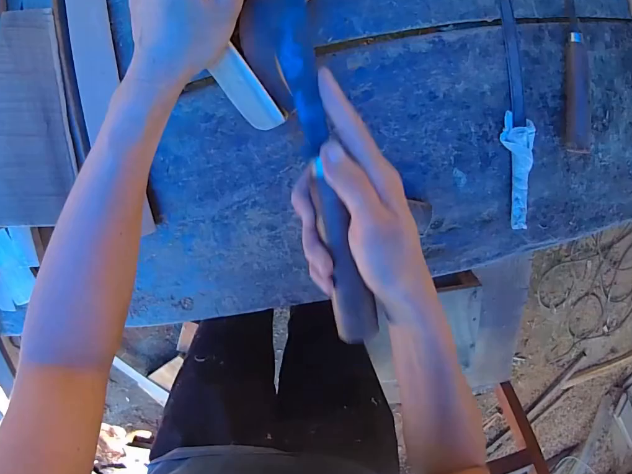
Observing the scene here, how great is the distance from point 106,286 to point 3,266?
13.37 inches

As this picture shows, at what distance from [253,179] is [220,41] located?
19.7 cm

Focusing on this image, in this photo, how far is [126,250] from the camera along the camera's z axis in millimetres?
225

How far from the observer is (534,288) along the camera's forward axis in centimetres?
121.1

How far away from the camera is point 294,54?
0.240 meters

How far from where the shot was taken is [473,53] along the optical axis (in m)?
0.350

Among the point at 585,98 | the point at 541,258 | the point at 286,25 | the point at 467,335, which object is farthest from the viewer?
the point at 541,258

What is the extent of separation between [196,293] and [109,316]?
0.224 meters

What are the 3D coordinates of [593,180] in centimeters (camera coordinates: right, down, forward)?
(37.2, -6.6, 39.9)

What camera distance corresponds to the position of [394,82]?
361 millimetres

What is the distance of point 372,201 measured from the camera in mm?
234

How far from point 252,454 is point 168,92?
1.265 feet

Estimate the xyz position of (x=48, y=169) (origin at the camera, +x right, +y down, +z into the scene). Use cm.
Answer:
(-26.3, -6.7, 30.7)

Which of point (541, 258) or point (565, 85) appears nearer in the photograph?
point (565, 85)

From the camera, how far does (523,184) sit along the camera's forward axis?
1.282 feet

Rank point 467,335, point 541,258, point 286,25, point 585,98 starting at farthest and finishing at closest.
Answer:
point 541,258, point 467,335, point 585,98, point 286,25

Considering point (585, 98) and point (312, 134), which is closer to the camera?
point (312, 134)

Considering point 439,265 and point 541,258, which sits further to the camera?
point 541,258

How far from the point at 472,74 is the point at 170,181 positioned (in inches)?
13.86

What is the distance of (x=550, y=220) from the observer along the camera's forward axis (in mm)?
419

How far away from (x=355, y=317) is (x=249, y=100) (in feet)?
0.557

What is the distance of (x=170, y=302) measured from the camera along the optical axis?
1.466 ft

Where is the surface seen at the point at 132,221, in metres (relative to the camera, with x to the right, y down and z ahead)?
(-0.116, -0.009, 0.224)
